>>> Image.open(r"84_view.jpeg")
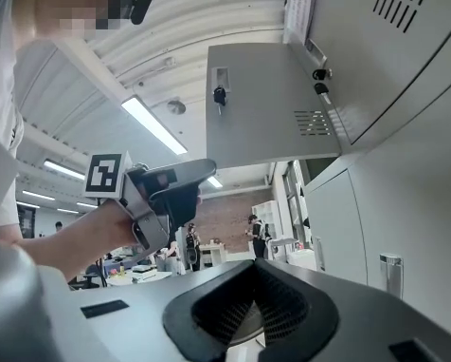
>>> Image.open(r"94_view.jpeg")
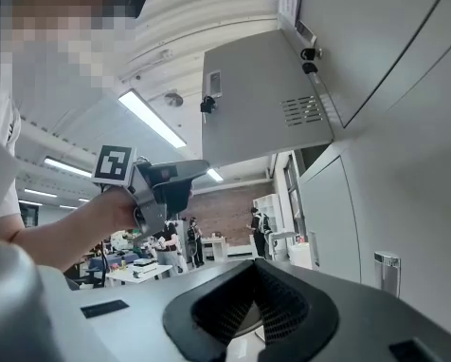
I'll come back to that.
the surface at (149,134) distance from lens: 244 cm.
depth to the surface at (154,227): 22 cm.
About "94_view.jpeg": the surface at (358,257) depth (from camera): 14 cm.
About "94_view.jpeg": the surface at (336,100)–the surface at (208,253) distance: 444 cm.
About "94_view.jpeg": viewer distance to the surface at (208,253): 394 cm.
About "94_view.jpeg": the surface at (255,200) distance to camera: 398 cm.
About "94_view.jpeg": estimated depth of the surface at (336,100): 17 cm.
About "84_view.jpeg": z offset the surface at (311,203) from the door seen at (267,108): 16 cm.
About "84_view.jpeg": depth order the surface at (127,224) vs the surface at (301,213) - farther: The surface at (301,213).
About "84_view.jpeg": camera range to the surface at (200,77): 147 cm.
